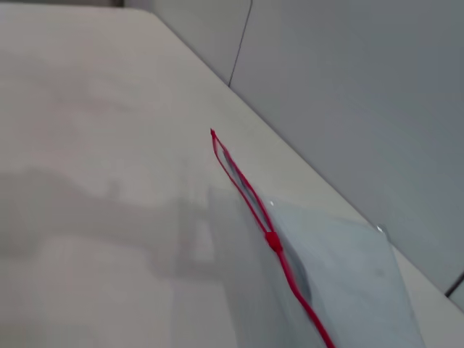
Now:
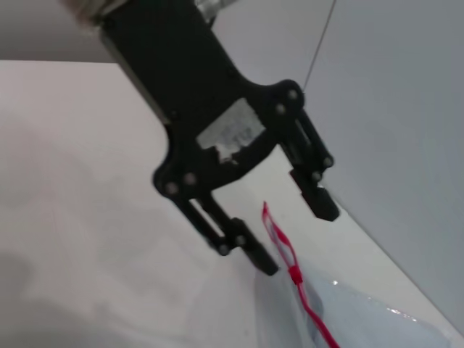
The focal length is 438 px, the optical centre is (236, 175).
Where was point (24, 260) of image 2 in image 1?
out of view
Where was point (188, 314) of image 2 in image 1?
[135, 242]
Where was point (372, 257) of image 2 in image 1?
[320, 186]
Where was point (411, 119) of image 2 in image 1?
[355, 42]
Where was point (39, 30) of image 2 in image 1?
out of view
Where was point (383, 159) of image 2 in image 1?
[329, 88]
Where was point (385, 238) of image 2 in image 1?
[332, 168]
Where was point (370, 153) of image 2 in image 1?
[317, 82]
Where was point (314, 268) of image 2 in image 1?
[264, 197]
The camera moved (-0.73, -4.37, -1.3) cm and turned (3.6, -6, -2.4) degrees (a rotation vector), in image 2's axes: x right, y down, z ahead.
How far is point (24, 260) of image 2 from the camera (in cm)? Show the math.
Match in image 1: out of view, so can't triangulate
Estimated depth ≈ 38.3 cm
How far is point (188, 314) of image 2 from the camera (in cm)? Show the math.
Match in image 1: (135, 242)
Lens distortion: small
Without the rotation = (135, 242) rotated by (-3.6, 6, 2.4) degrees = (178, 266)
Parallax in y = 266 - 314 = -48 px
Pixels from centre = 266 - 175 = 91 px
Depth = (focal length · move down - pixels from centre · move ahead) / parallax = (438 · (-4.37) - 91 · (-1.3)) / (-48) = (-1914.06 - (-118.3)) / (-48) = -1795.76 / (-48) = 37.4 cm
